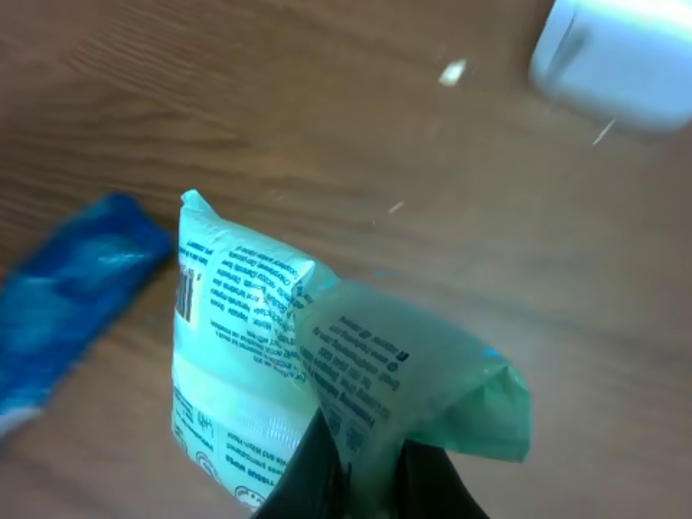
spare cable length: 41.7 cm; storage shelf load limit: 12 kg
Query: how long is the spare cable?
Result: 41.7 cm
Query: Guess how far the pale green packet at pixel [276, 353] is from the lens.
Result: Close to 4.0 inches.
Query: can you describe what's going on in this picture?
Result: a dark gripper at the bottom edge is by a crinkled, pale teal packet covered in printed text, over a brown wood-grain surface. there's a shiny blue item off to the left and a blurry white object in the top right. a few small pale scraps are scattered around too.
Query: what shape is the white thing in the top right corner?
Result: it looks like a box shape with rounded corners, though part of it is cut off.
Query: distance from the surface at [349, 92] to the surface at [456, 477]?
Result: I'd say 9.6 inches.
